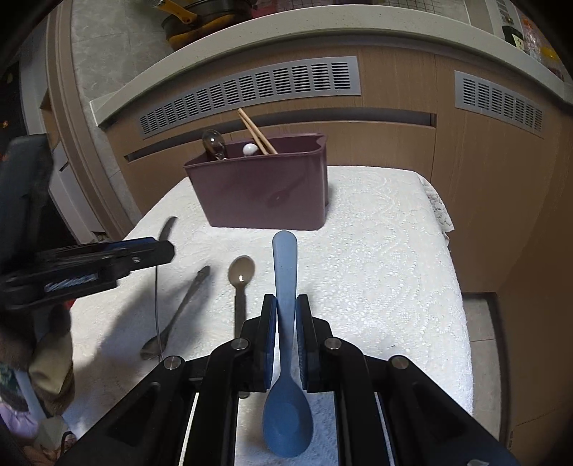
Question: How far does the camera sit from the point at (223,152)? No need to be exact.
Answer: The depth of the point at (223,152) is 30 centimeters.

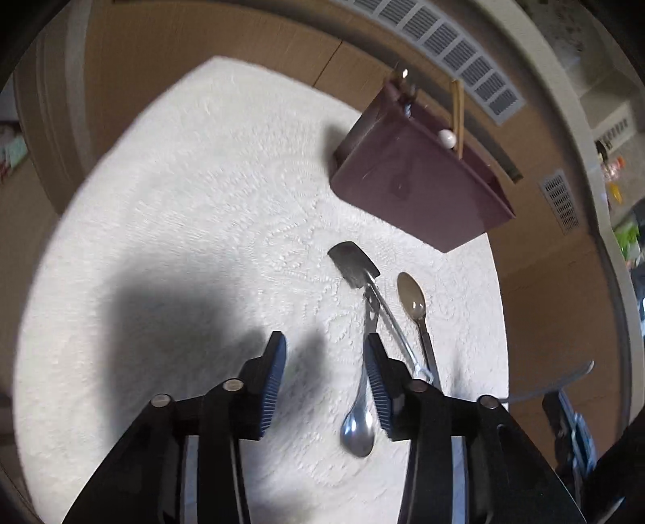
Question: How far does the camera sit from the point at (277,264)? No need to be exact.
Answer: The depth of the point at (277,264) is 17 centimeters.

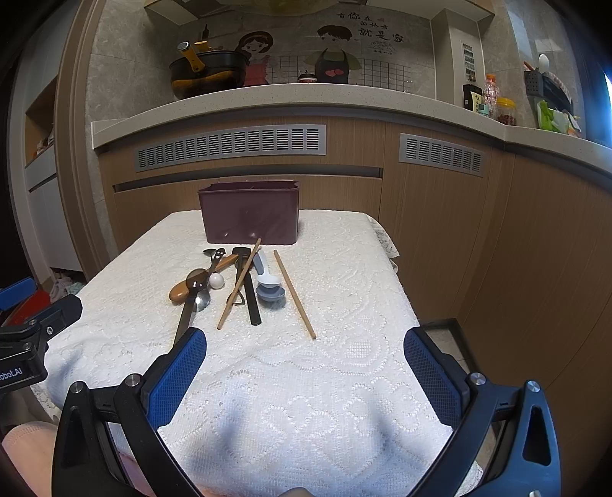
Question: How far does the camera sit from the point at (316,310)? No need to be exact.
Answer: The depth of the point at (316,310) is 28 centimeters.

